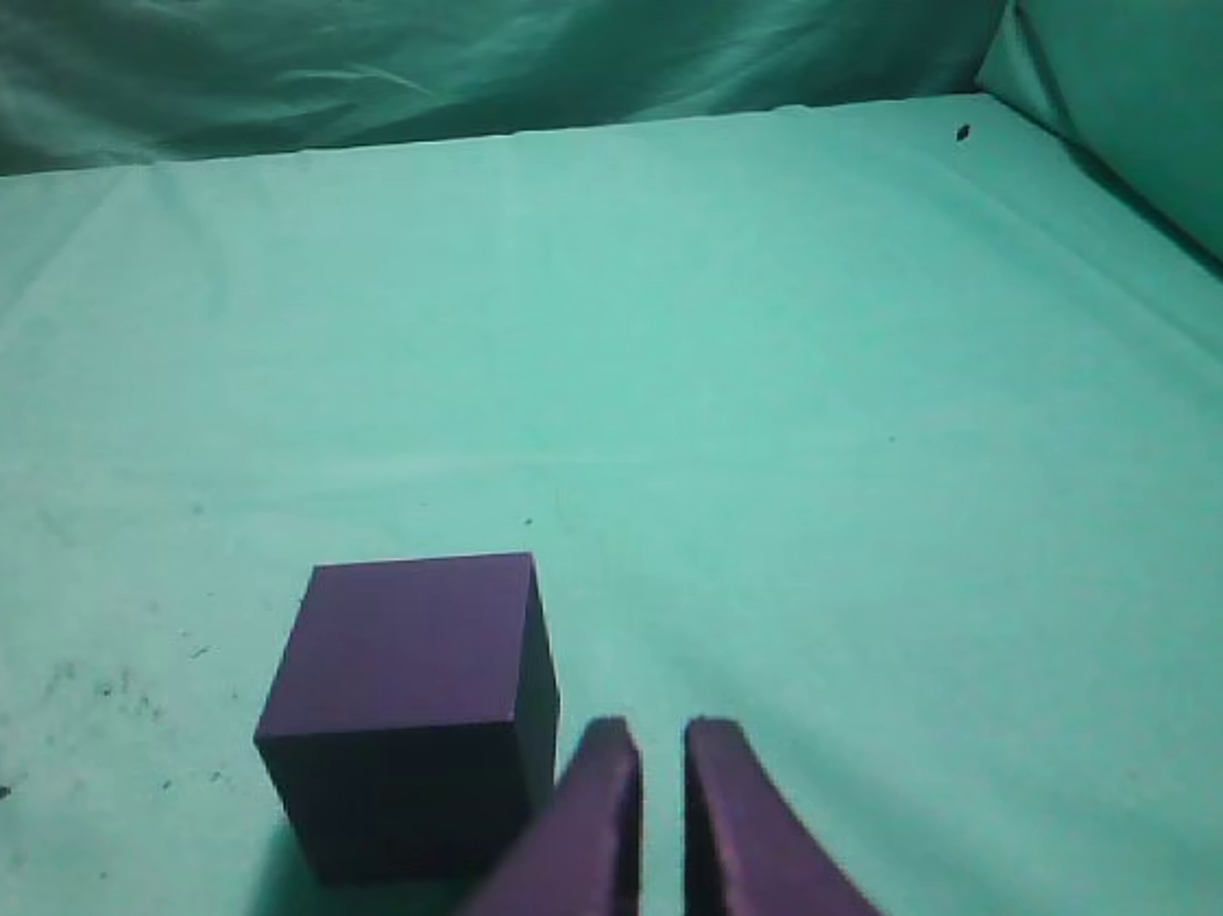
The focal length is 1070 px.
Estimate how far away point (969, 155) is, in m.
0.59
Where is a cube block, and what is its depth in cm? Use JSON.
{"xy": [413, 703], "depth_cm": 23.2}
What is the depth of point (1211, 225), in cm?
46.4
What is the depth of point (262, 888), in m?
0.26
